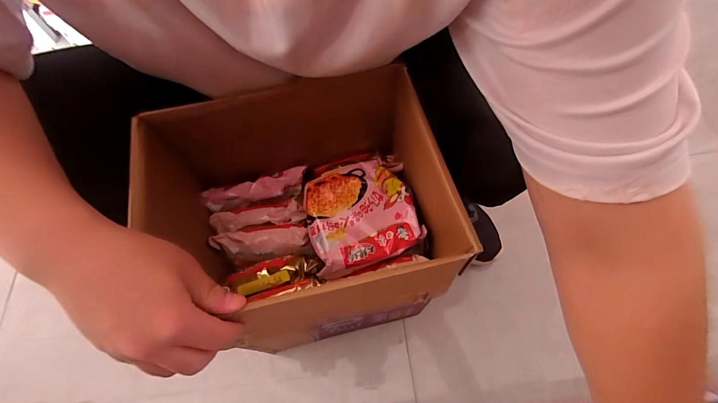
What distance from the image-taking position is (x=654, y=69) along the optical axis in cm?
19.6

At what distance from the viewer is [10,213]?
0.823 ft

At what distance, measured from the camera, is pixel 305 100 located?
43.7cm

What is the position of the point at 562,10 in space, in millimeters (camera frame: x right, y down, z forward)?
(107, -101, 188)

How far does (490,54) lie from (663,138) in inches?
5.00

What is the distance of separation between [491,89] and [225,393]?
660mm

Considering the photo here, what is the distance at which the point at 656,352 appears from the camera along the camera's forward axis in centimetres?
25.8

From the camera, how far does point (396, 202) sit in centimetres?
46.3

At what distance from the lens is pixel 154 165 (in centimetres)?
38.7

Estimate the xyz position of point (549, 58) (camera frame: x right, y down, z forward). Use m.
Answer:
(0.111, -0.084, 0.208)

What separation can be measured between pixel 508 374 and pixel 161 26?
714 millimetres

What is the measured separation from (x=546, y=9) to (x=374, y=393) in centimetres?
62.1

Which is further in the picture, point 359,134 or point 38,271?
point 359,134

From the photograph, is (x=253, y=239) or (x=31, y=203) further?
(x=253, y=239)

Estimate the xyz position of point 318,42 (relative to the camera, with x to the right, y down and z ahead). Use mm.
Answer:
(-32, -125, 280)

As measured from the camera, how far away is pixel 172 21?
0.926ft

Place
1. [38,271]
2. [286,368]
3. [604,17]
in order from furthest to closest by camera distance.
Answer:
[286,368] → [38,271] → [604,17]

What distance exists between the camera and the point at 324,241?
429 millimetres

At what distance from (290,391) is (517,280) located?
1.551 feet

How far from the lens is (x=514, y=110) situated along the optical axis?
0.255 meters

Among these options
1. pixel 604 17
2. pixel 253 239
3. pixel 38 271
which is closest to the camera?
pixel 604 17

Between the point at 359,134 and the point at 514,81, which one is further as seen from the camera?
the point at 359,134

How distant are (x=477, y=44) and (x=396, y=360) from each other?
21.88 inches
